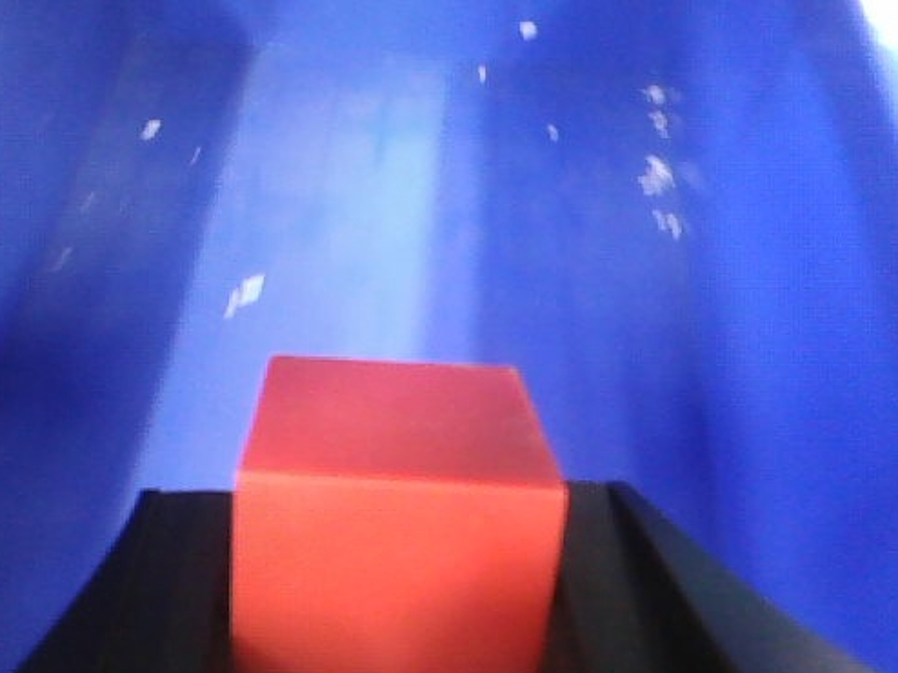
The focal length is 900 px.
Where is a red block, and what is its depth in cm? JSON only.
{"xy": [404, 493], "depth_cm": 9.1}
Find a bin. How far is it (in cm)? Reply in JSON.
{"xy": [629, 151], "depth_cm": 47.8}
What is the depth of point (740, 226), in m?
0.38
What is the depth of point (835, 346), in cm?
28.8
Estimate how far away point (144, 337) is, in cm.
40.4
